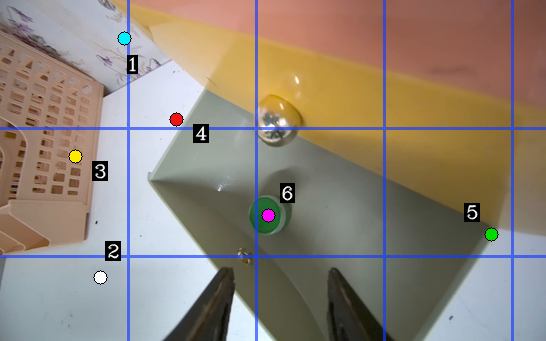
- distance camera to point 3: 363mm.
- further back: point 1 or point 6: Point 1.
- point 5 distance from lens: 90mm.
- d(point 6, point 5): 139mm.
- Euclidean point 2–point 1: 391mm.
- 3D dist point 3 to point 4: 225mm.
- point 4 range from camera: 321mm.
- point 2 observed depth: 316mm.
